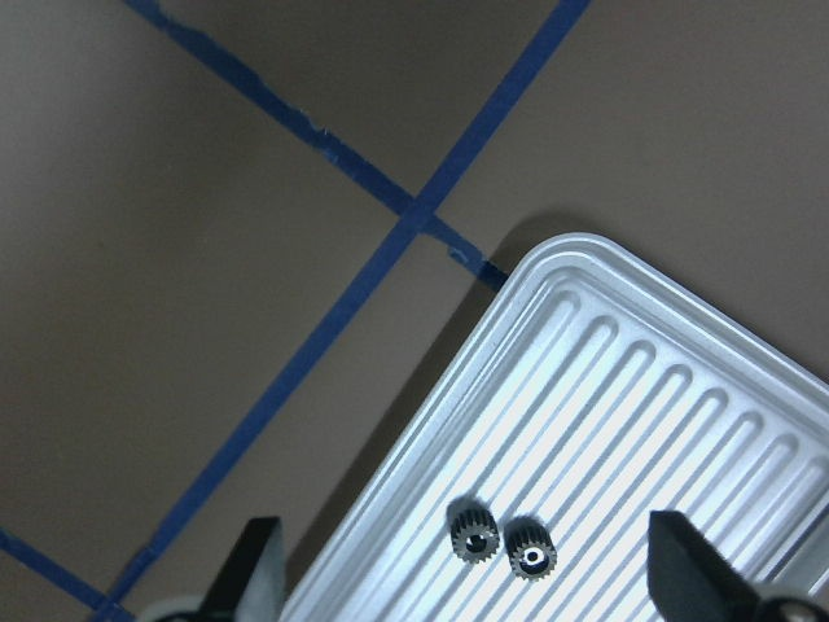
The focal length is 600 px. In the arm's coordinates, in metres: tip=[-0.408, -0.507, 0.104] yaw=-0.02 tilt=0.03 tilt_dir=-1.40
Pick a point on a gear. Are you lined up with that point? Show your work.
Gear: at (473, 531)
Spot straight below the gripper: (443, 407)
Gap right in the picture: about 0.012 m
Gap up in the picture: about -0.054 m
Picture right, in the arm's axes = (cos(yaw), sin(yaw)) = (cos(-0.02), sin(-0.02)) = (1.000, -0.020)
Picture up, in the arm's axes = (-sin(yaw), cos(yaw)) = (0.020, 1.000)
Move = gap right * picture right + gap up * picture up = 0.012 * (1.000, -0.020) + (-0.054) * (0.020, 1.000) = (0.011, -0.054) m
Target = tip + move = (-0.408, -0.507) + (0.011, -0.054) = (-0.397, -0.561) m
Length of the move = sqrt(0.011^2 + (-0.054)^2) = 0.055 m
Lined up (within 0.02 m)? 0.055 >= 0.02, so no
